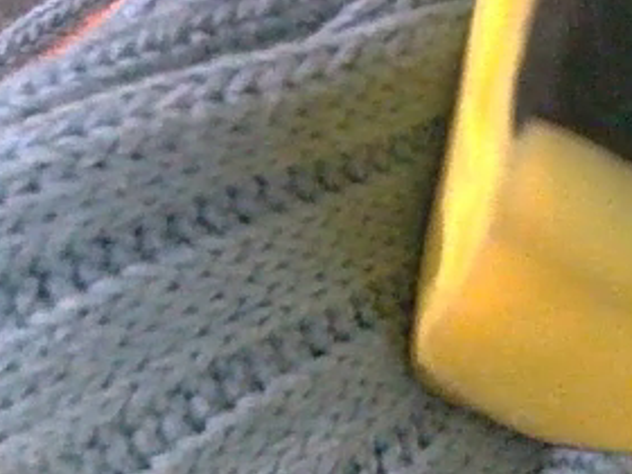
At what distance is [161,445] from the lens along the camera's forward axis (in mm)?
54

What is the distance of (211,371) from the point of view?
5.5 centimetres

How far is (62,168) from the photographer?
0.05 metres

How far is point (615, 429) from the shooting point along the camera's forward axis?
5.2 centimetres

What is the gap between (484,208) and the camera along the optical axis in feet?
0.12

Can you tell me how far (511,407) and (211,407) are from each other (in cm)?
1.9

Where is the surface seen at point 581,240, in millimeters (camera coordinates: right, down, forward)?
(10, 0, 34)

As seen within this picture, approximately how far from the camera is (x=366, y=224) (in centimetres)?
5.8

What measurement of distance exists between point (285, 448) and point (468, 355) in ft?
0.04

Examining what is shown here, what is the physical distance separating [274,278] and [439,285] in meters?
0.01

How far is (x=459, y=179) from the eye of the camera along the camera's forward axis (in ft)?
0.15

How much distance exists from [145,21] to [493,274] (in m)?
0.03

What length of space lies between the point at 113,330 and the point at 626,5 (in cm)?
3.6

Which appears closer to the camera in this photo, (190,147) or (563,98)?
(563,98)

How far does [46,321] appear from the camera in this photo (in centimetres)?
5.2

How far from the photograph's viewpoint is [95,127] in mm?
51

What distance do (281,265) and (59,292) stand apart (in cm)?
1.3

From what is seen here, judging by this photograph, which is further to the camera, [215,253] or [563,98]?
[215,253]

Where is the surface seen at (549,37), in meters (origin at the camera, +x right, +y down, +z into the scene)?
(0.008, -0.007, 0.029)

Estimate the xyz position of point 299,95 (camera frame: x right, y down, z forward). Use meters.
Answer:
(-0.001, -0.009, 0.054)
